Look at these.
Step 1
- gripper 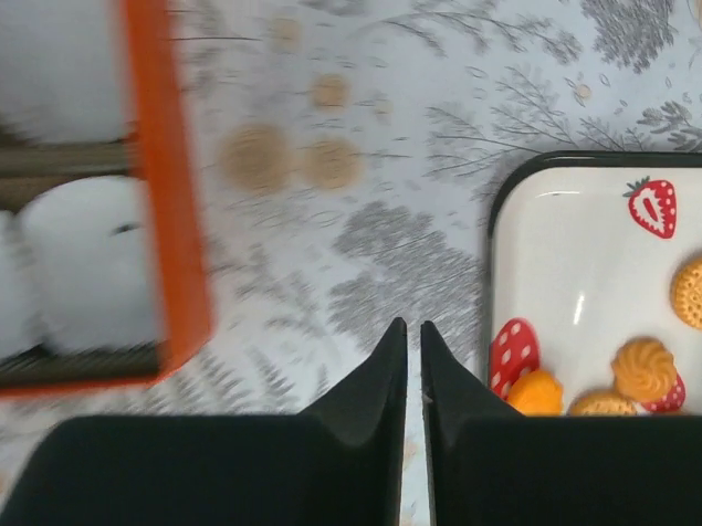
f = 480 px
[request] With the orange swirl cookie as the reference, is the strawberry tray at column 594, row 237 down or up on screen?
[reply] up
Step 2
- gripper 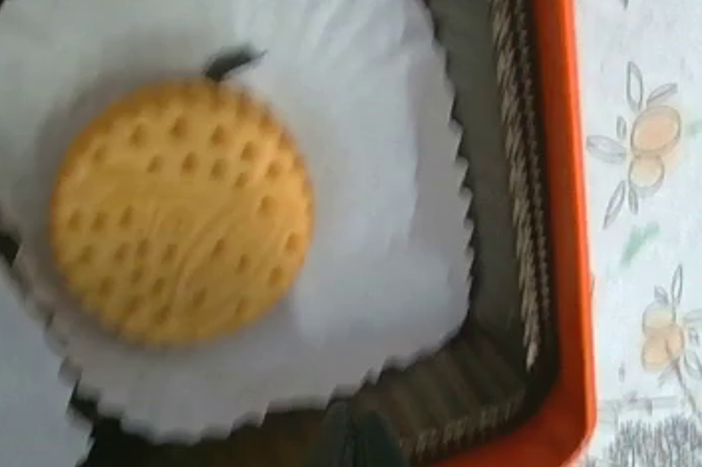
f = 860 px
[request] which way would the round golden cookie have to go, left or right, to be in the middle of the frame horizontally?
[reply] right
